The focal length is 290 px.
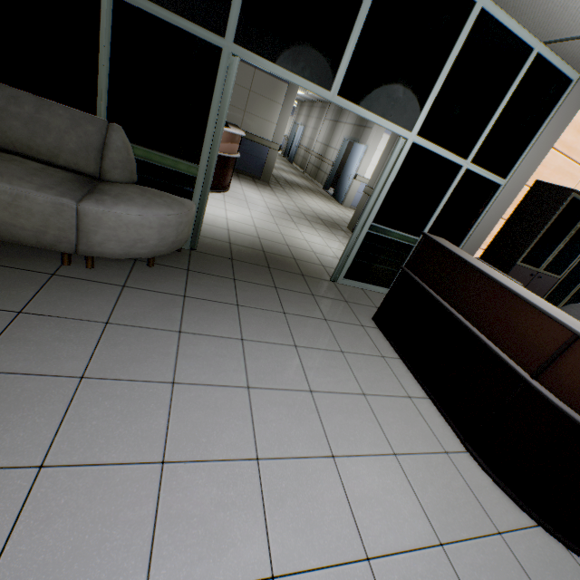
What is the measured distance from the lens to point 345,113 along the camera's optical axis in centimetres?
1180

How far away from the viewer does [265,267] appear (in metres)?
3.81

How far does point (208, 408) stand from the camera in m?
1.81

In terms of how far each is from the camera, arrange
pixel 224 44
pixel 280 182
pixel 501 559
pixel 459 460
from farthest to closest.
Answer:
pixel 280 182, pixel 224 44, pixel 459 460, pixel 501 559

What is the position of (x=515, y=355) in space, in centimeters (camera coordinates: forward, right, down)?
(211, 164, 48)

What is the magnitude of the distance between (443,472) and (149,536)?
187 centimetres

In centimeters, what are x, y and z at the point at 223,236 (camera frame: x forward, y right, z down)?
(421, -97, -78)

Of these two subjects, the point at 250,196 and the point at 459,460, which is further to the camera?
the point at 250,196

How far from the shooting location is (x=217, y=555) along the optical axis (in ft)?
4.06

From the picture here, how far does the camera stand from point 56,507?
1.19m

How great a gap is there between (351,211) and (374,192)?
6.80 metres

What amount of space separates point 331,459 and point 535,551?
4.45 feet

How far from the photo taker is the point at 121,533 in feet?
3.91

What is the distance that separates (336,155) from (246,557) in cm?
1263

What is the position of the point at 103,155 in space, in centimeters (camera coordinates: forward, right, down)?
(260, -167, -121)

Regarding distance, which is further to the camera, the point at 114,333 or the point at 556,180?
the point at 556,180

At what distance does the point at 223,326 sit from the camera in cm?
251

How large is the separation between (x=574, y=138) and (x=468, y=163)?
1.54 meters

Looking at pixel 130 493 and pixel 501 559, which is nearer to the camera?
pixel 130 493

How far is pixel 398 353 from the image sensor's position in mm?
3107

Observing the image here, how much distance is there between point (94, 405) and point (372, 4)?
3858mm

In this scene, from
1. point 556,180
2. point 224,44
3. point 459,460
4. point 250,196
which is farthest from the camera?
point 250,196

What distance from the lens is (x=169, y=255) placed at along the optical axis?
10.5 feet
